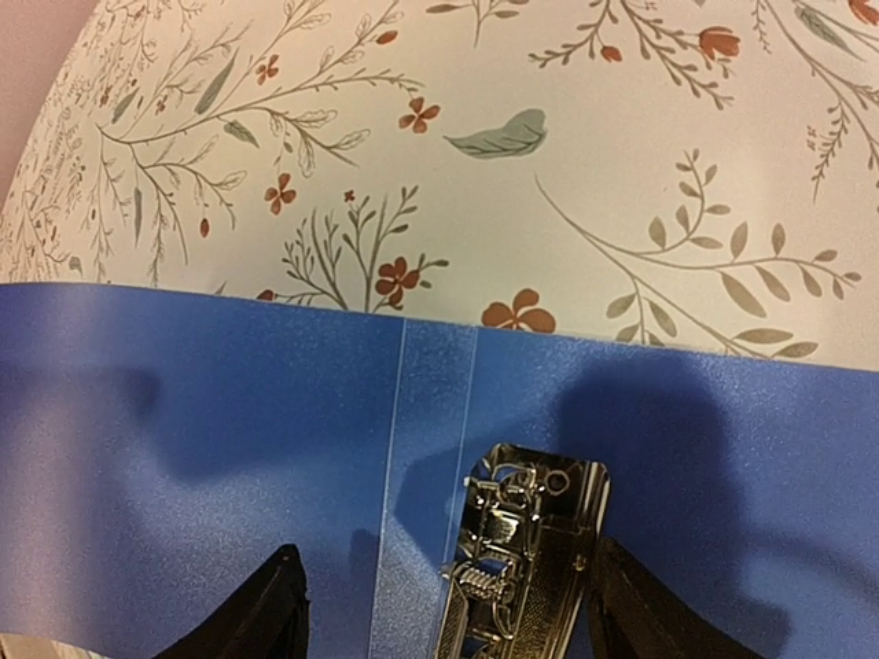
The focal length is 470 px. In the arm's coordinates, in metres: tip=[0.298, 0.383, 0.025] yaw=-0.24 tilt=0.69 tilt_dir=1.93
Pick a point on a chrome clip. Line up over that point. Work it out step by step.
Chrome clip: at (536, 504)
Going straight down, the gripper lands at: (457, 560)
Offset right in the picture ≈ 0.017 m
Offset up in the picture ≈ 0.013 m
Picture right, in the arm's axes = (cos(yaw), sin(yaw)) = (cos(-0.24), sin(-0.24)) = (0.971, -0.238)
Picture up, in the arm's axes = (-sin(yaw), cos(yaw)) = (0.238, 0.971)
Move = offset right × picture right + offset up × picture up = 0.017 × (0.971, -0.238) + 0.013 × (0.238, 0.971) = (0.020, 0.009) m
Target = tip + move = (0.298, 0.383) + (0.020, 0.009) = (0.318, 0.392) m
Length of the move = √(0.020² + 0.009²) = 0.022 m
Already lined up (within 0.02 m)? 0.022 ≥ 0.02, so no
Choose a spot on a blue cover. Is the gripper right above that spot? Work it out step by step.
Blue cover: at (187, 433)
Going straight down, the gripper lands at: (457, 560)
Offset right in the picture ≈ -0.110 m
Offset up in the picture ≈ 0.023 m
Picture right, in the arm's axes = (cos(yaw), sin(yaw)) = (cos(-0.24), sin(-0.24)) = (0.971, -0.238)
Picture up, in the arm's axes = (-sin(yaw), cos(yaw)) = (0.238, 0.971)
Move = offset right × picture right + offset up × picture up = -0.110 × (0.971, -0.238) + 0.023 × (0.238, 0.971) = (-0.101, 0.049) m
Target = tip + move = (0.298, 0.383) + (-0.101, 0.049) = (0.197, 0.432) m
Length of the move = √((-0.101)² + 0.049²) = 0.112 m
Lined up (within 0.02 m)? 0.112 ≥ 0.02, so no
